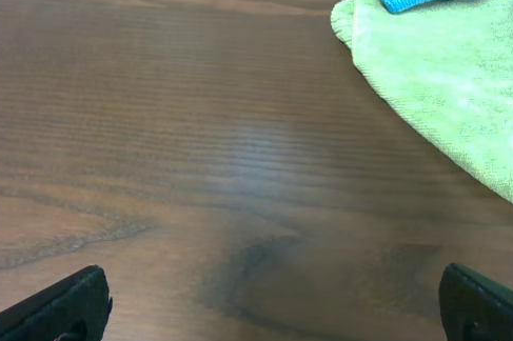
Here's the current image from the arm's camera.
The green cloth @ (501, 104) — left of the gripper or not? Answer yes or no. No.
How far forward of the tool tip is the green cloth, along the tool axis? Approx. 0.144 m.
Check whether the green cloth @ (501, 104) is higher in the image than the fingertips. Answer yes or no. Yes.
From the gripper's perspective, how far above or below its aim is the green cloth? A correction of 0.017 m up.
